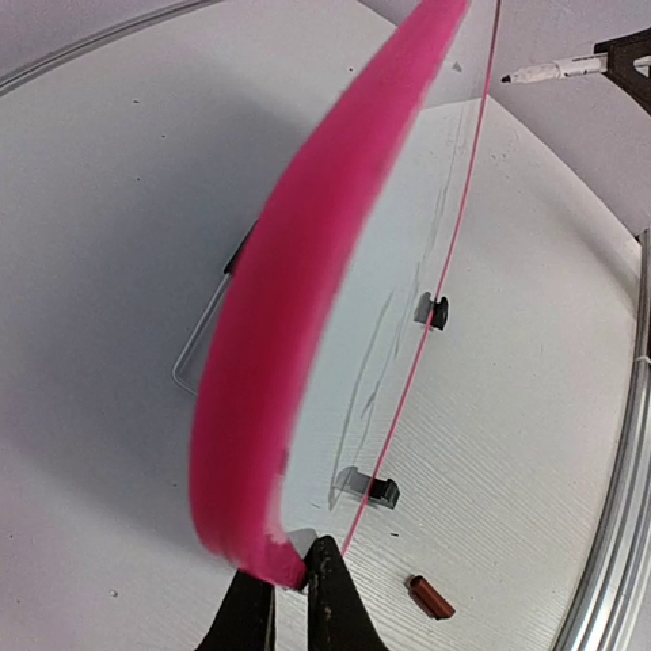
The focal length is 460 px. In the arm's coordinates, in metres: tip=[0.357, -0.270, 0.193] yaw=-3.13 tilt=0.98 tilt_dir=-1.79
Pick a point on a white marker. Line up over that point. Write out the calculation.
White marker: at (593, 64)
Going straight down, the gripper lands at: (198, 545)
Offset right in the image ≈ 0.146 m
Offset up in the image ≈ 0.206 m
Image right, in the arm's axes = (cos(yaw), sin(yaw)) = (cos(-3.13), sin(-3.13)) = (-1.000, -0.012)
Image up, in the arm's axes = (-sin(yaw), cos(yaw)) = (0.012, -1.000)
Move = offset right * image right + offset up * image up = 0.146 * (-1.000, -0.012) + 0.206 * (0.012, -1.000) = (-0.144, -0.208) m
Target = tip + move = (0.357, -0.270) + (-0.144, -0.208) = (0.213, -0.478) m
Distance to move = sqrt((-0.144)^2 + (-0.208)^2) = 0.253 m
Already lined up (within 0.02 m)? 0.253 >= 0.02, so no
